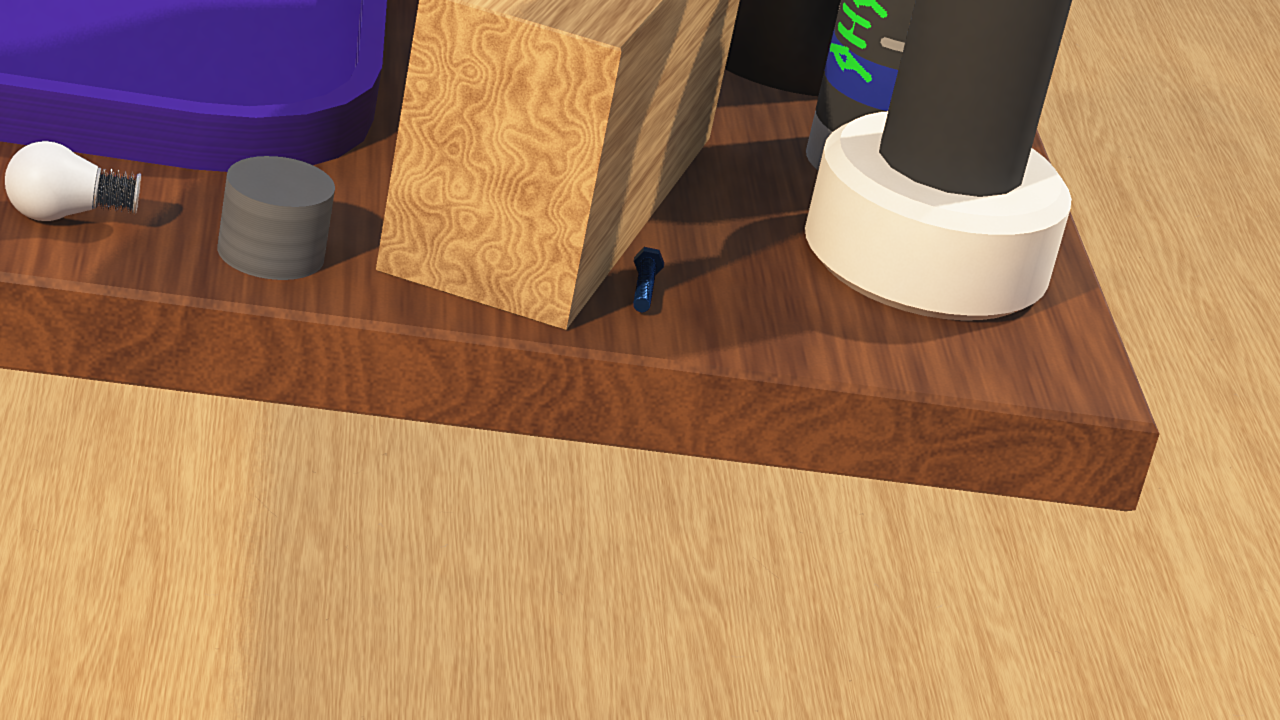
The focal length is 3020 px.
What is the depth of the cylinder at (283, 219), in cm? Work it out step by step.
Actual span ≈ 2.9 cm
Edge pixels: (222, 210), (328, 226)
Span in pixels = √((328 - 222)² + (226 - 210)²) = 107 px
Distance = focal length · actual span / span in pixels = 3020 · 2.9 / 107 = 81.9 cm
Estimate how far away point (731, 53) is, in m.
1.014
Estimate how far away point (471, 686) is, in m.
1.937
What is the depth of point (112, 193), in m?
0.835
